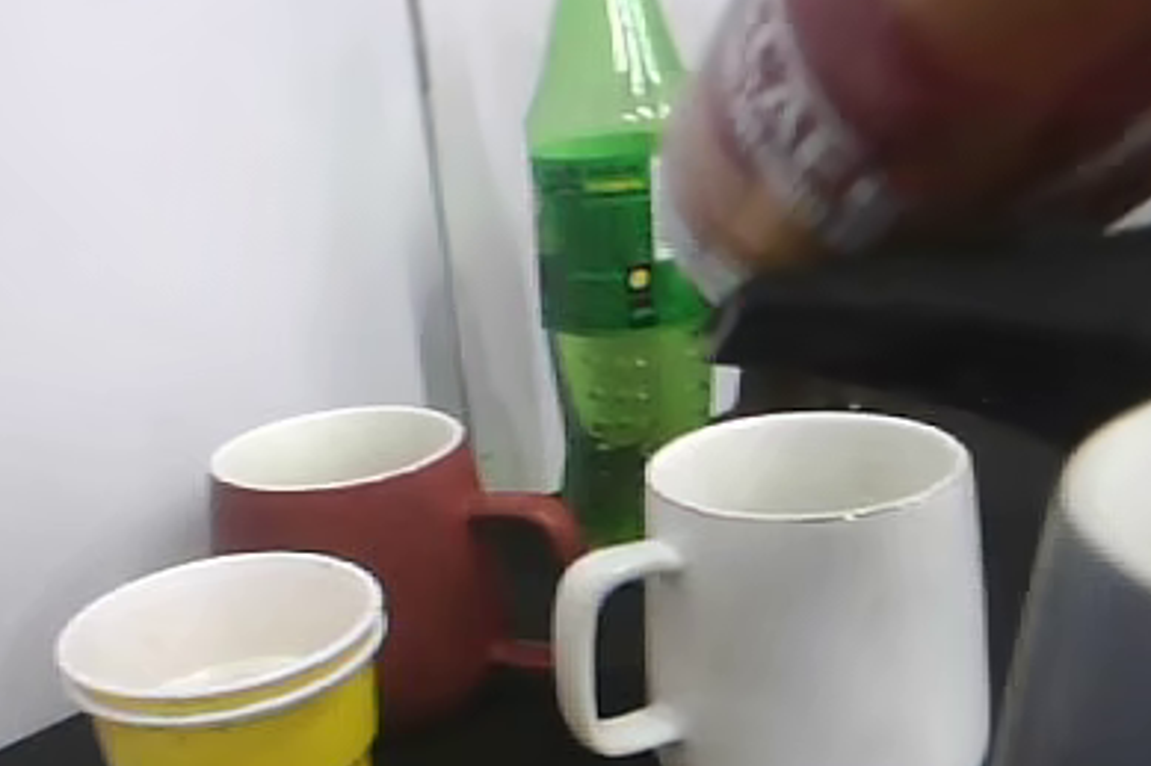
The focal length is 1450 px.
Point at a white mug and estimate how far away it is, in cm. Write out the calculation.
Position in the image: (809, 563)
Endpoints: (554, 619), (983, 619)
Span in pixels = 983 - 554 = 429 px
Actual span ~ 10.7 cm
Depth = focal length * actual span / span in pixels = 1450 * 10.7 / 429 = 36.2 cm
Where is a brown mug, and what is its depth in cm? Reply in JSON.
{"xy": [374, 489], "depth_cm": 40.5}
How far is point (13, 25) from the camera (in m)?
0.424
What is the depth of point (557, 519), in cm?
42.1
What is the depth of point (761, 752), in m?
0.353
